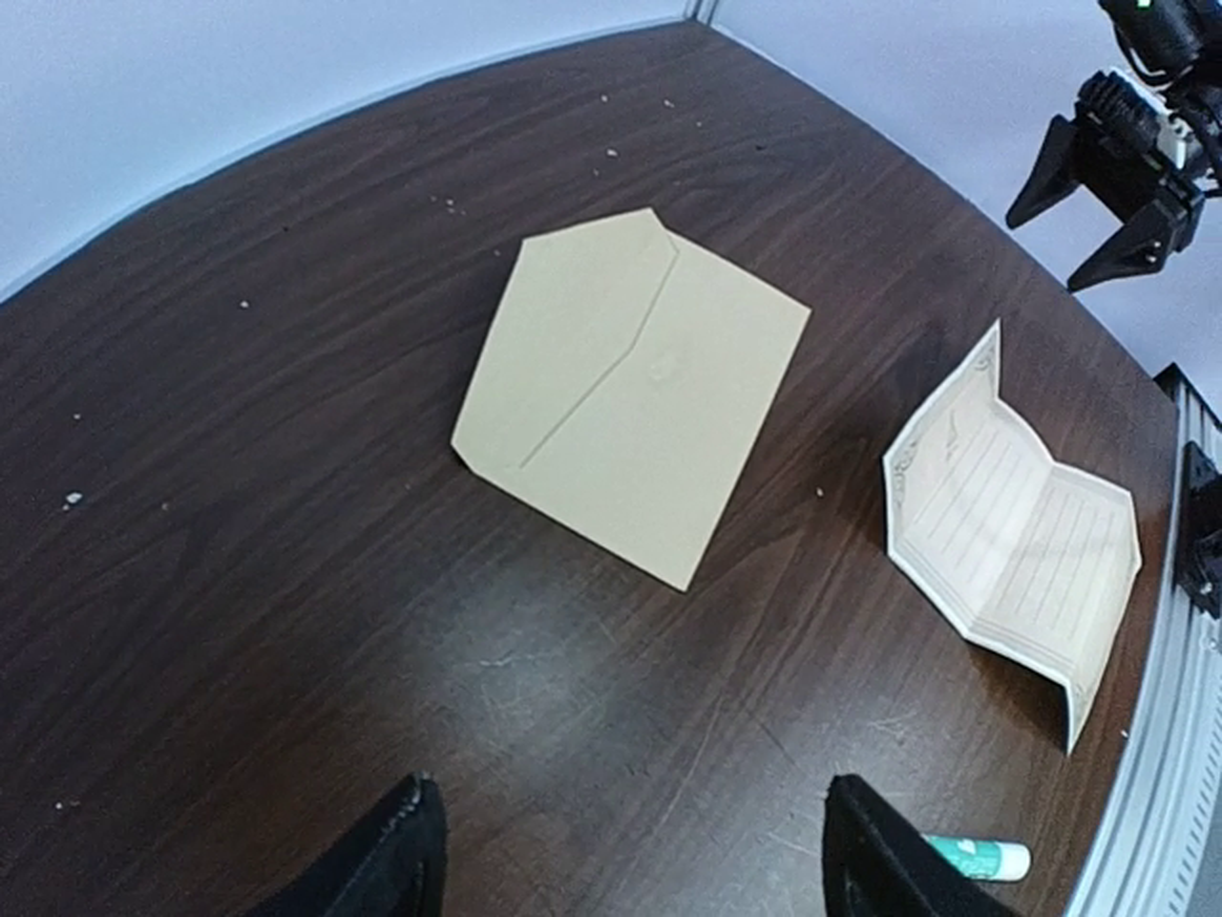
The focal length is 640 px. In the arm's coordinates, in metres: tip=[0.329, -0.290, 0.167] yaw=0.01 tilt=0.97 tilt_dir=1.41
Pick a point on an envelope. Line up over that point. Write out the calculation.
Envelope: at (634, 362)
Where the gripper would land: (537, 812)
Offset right in the picture ≈ 0.037 m
Offset up in the picture ≈ 0.225 m
Picture right, in the arm's axes = (cos(yaw), sin(yaw)) = (cos(0.01), sin(0.01)) = (1.000, 0.010)
Picture up, in the arm's axes = (-sin(yaw), cos(yaw)) = (-0.010, 1.000)
Move = offset right * picture right + offset up * picture up = 0.037 * (1.000, 0.010) + 0.225 * (-0.010, 1.000) = (0.035, 0.225) m
Target = tip + move = (0.329, -0.290) + (0.035, 0.225) = (0.364, -0.065) m
Distance to move = sqrt(0.035^2 + 0.225^2) = 0.228 m
Lined up already (within 0.02 m)? 0.228 >= 0.02, so no
